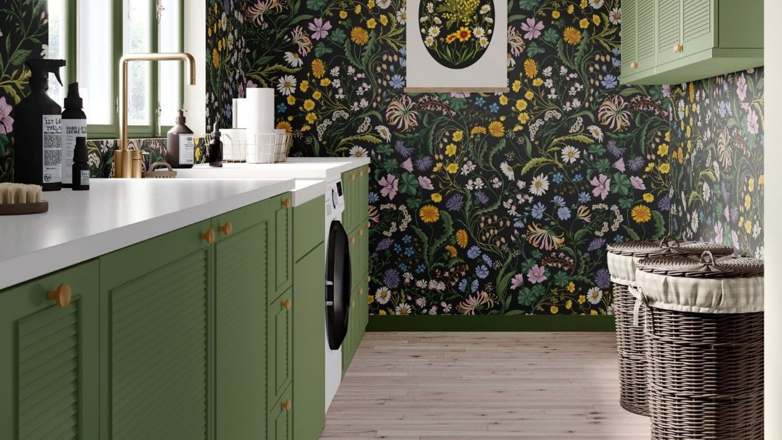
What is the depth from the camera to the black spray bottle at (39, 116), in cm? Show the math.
Edges: (46, 59), (42, 190)
Physical span across the line of sight ≈ 30.9 cm
Span in the image = √((46 − 42)² + (190 − 59)²) = 131 px
Focal length ≈ 850 px
Depth = focal length × physical span / span in the image = 850 × 30.9 / 131 = 200.5 cm
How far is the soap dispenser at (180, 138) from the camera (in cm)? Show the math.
Edges: (180, 109), (180, 168)
Physical span across the line of sight ≈ 22.8 cm
Span in the image = 168 − 109 = 59 px
Depth = focal length × physical span / span in the image = 850 × 22.8 / 59 = 328.5 cm
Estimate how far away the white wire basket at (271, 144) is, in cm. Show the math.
Edges: (246, 146), (289, 146)
Physical span across the line of sight ≈ 19.9 cm
Span in the image = 289 − 246 = 43 px
Depth = focal length × physical span / span in the image = 850 × 19.9 / 43 = 393.4 cm
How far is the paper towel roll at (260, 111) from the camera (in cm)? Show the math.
Edges: (260, 87), (260, 133)
Physical span across the line of sight ≈ 21.1 cm
Span in the image = 133 − 87 = 46 px
Depth = focal length × physical span / span in the image = 850 × 21.1 / 46 = 389.9 cm
